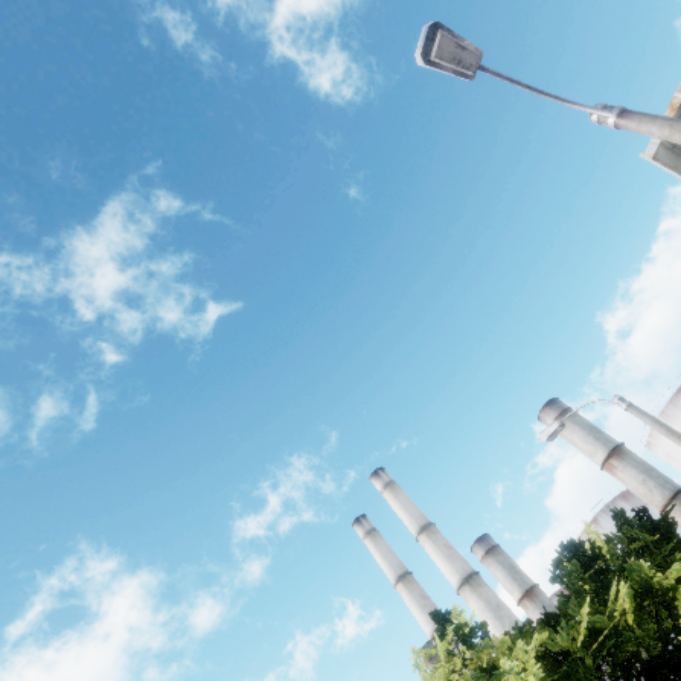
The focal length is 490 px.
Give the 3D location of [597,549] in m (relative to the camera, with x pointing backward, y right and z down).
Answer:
(-20.49, 11.90, 9.51)

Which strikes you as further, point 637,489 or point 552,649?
point 637,489

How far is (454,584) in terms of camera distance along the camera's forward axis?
4138 cm

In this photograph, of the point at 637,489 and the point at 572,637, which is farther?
the point at 637,489

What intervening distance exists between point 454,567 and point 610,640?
1139 inches

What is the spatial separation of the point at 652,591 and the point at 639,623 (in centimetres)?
126

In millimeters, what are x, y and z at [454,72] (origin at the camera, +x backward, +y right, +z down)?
(-6448, 1592, -3520)

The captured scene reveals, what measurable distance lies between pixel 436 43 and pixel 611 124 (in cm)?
264

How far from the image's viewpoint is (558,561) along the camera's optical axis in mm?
21130

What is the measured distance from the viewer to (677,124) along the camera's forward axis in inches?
226

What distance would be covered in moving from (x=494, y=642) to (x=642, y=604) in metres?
5.40

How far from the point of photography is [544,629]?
53.1ft

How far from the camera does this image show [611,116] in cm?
640

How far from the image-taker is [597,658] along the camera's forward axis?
48.5ft

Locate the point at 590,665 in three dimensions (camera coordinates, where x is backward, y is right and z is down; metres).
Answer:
(-14.29, 8.12, 10.40)

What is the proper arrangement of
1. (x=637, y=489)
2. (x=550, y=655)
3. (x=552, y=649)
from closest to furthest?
1. (x=552, y=649)
2. (x=550, y=655)
3. (x=637, y=489)

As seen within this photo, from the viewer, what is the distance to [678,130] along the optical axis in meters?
5.71

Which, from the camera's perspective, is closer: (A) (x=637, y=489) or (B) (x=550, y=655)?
(B) (x=550, y=655)

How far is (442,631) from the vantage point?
1559cm

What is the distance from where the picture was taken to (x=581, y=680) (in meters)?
13.7

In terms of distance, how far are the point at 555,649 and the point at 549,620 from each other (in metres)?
1.43

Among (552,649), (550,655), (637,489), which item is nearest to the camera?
(552,649)

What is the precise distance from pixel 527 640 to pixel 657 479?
229ft
